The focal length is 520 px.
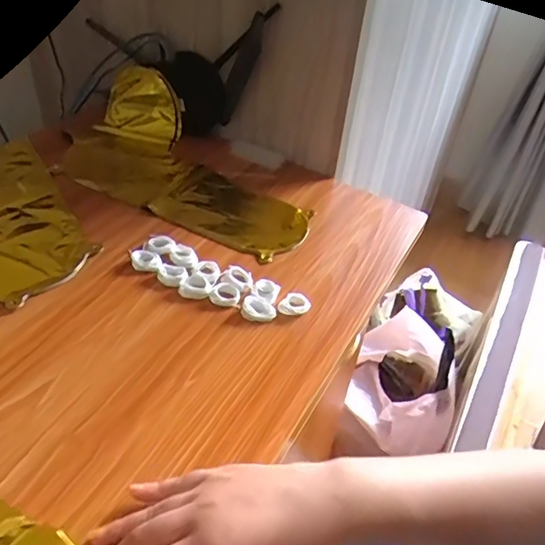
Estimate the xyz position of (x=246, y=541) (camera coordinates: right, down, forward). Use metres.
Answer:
(-0.016, 0.164, 0.318)

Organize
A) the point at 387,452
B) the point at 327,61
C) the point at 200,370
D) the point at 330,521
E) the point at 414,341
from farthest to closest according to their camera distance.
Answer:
the point at 414,341 > the point at 387,452 > the point at 327,61 > the point at 200,370 > the point at 330,521

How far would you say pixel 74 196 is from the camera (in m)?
0.64

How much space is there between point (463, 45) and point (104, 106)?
85.0cm

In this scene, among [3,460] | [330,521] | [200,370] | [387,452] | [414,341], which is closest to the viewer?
[330,521]

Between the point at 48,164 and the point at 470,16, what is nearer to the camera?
the point at 48,164

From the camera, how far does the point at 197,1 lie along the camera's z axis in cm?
69.5

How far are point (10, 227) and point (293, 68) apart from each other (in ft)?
1.33

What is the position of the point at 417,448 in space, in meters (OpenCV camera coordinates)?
(0.305, 0.369, 1.095)

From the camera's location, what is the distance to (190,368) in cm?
47.6

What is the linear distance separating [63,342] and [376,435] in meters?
0.81

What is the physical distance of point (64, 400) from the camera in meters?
0.43

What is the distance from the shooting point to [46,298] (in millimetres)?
517

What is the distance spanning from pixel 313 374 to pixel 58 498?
231mm

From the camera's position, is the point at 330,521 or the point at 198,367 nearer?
the point at 330,521

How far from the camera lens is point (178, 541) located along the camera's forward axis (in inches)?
12.38

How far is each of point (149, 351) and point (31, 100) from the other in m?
0.67

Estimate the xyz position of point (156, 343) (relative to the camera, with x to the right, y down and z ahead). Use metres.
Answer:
(-0.109, 0.067, 0.490)

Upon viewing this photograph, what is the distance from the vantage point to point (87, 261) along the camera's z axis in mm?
565

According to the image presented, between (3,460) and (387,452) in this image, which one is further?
(387,452)

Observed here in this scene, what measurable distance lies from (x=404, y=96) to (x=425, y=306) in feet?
2.14

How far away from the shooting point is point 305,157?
2.414 ft

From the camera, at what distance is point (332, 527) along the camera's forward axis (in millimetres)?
330
